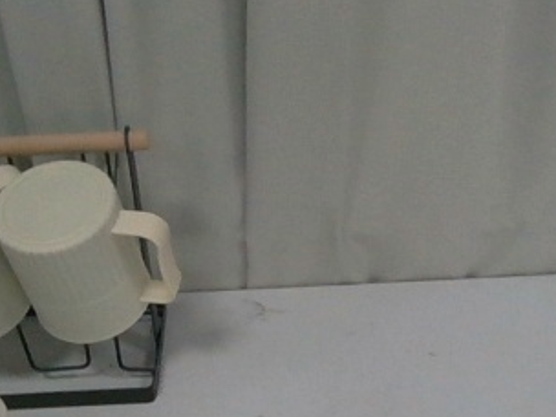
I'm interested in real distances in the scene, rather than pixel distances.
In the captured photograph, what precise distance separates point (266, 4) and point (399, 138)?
14.6cm

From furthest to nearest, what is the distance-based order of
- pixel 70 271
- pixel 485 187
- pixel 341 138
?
pixel 485 187 > pixel 341 138 > pixel 70 271

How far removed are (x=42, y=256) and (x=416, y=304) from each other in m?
0.332

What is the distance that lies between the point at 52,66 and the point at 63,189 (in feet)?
0.394

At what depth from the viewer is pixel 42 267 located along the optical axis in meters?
0.426

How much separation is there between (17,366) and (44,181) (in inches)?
6.72

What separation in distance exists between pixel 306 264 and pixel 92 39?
0.845ft

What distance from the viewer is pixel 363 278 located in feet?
2.146

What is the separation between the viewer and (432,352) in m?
0.559

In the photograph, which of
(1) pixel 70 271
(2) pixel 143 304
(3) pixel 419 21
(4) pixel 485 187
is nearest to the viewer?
(1) pixel 70 271

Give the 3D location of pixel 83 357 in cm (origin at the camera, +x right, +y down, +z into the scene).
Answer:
(-14.7, 11.2, 53.8)

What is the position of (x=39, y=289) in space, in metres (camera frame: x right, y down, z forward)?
(-0.147, 0.050, 0.443)

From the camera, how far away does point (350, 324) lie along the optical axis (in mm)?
597

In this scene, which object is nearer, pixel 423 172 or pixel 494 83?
pixel 494 83

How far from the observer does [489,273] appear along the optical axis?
0.659m

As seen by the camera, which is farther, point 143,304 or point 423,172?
point 423,172

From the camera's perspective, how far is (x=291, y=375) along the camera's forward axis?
1.757ft

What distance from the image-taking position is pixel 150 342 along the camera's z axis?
0.566 meters

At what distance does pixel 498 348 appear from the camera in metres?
0.563

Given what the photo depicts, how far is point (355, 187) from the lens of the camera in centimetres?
59.4

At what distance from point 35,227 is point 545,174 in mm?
400

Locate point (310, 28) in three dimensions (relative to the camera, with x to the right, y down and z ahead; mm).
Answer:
(22, -123, 519)

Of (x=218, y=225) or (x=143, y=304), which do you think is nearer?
(x=143, y=304)
